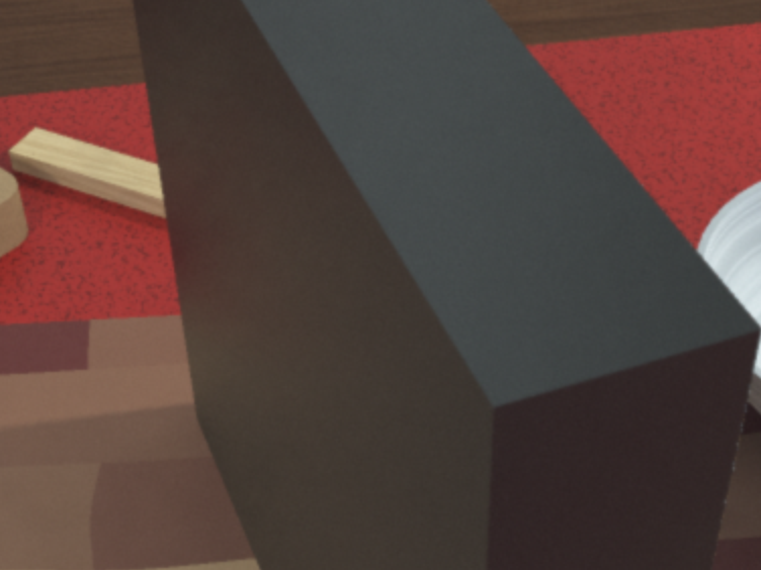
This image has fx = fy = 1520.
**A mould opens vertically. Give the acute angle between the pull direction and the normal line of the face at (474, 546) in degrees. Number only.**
90

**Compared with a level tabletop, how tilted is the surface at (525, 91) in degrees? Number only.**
0

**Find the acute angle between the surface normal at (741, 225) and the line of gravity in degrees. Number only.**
73

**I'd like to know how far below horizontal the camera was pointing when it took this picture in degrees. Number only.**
40

